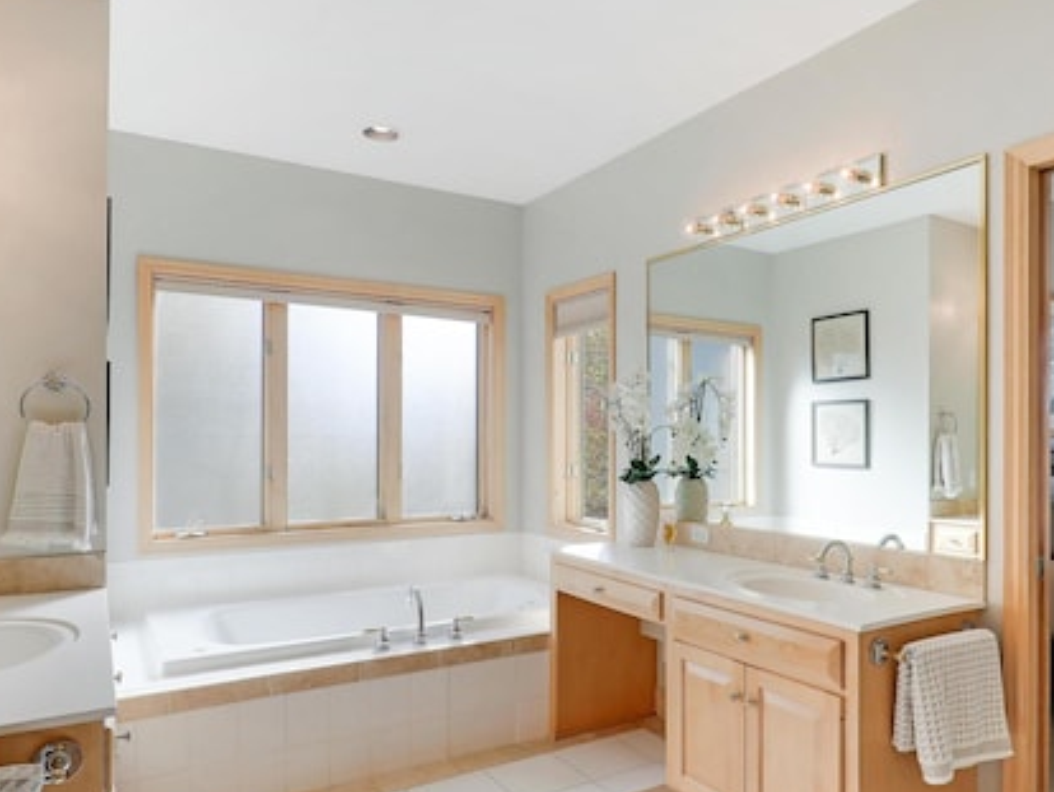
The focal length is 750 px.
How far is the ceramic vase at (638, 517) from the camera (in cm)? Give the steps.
Edge pixels: (639, 480), (639, 547)
Real span ≈ 29.6 cm
Span in the image = 547 - 480 = 67 px
Distance from the camera = focal length × real span / span in the image = 750 × 29.6 / 67 = 331.3 cm
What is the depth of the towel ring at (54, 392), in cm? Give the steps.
Edge pixels: (18, 402), (91, 402)
Real span ≈ 22.2 cm
Span in the image = 91 - 18 = 73 px
Distance from the camera = focal length × real span / span in the image = 750 × 22.2 / 73 = 228.1 cm
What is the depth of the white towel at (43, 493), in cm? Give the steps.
Edge pixels: (49, 423), (49, 551)
Real span ≈ 37.2 cm
Span in the image = 551 - 423 = 128 px
Distance from the camera = focal length × real span / span in the image = 750 × 37.2 / 128 = 218.0 cm
